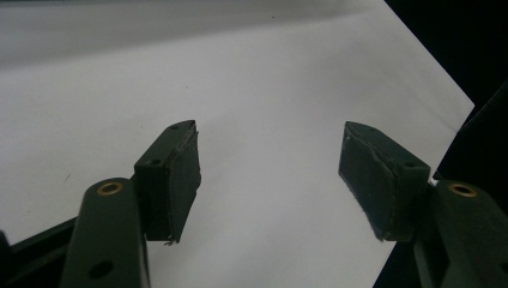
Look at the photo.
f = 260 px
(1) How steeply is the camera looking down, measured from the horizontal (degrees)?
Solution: 50
